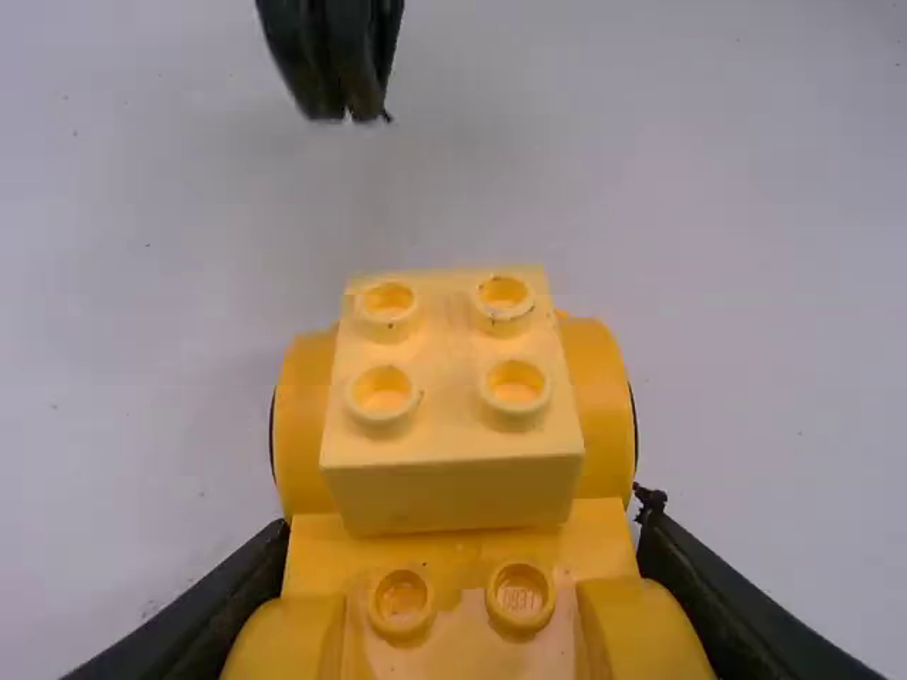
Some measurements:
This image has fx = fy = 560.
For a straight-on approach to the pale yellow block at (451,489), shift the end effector 0.2 cm to the left and 2.6 cm up.
